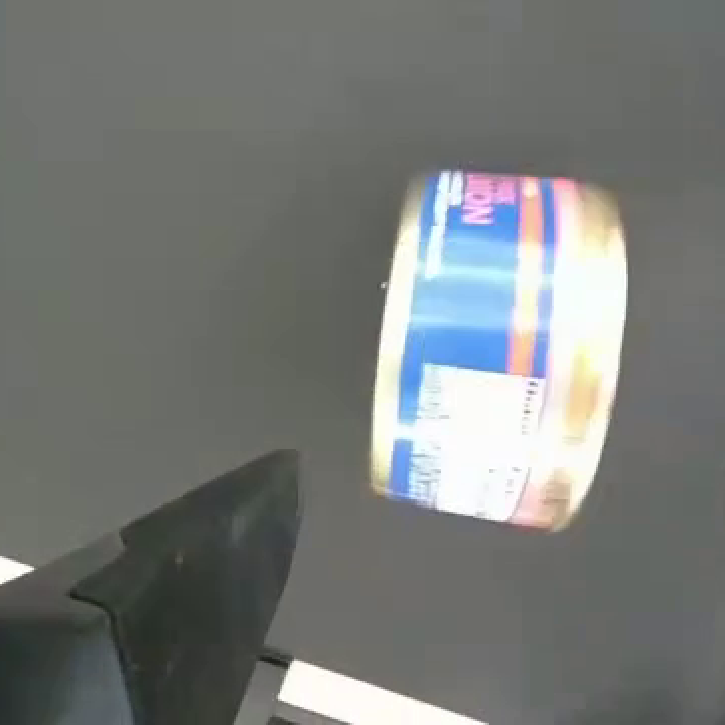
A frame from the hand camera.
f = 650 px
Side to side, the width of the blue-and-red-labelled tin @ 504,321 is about 5 cm.
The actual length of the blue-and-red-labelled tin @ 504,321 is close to 7 cm.
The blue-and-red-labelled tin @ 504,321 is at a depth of 12 cm.
